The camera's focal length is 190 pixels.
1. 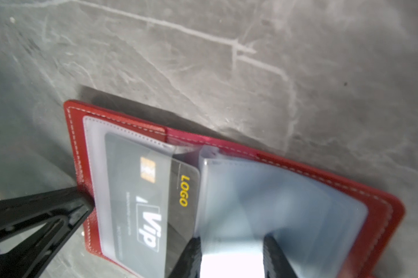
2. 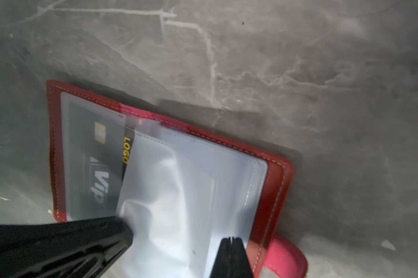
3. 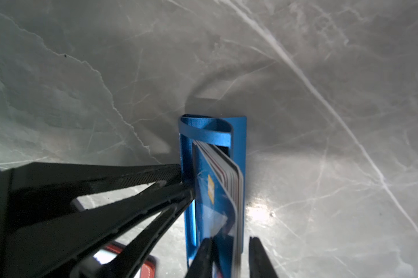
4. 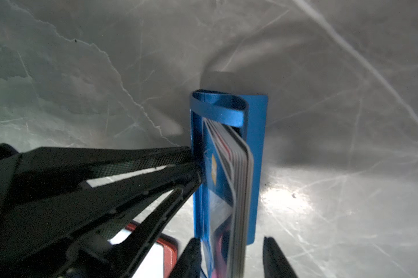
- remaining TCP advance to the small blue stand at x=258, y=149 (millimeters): 43
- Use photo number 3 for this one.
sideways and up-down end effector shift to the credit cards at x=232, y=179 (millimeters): right by 2 and up by 33
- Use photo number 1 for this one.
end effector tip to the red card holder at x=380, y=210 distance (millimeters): 66
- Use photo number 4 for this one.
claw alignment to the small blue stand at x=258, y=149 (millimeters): right by 19 and up by 26
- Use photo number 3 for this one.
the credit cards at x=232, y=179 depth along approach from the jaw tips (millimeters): 7
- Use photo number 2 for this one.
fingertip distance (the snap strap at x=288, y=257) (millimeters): 31
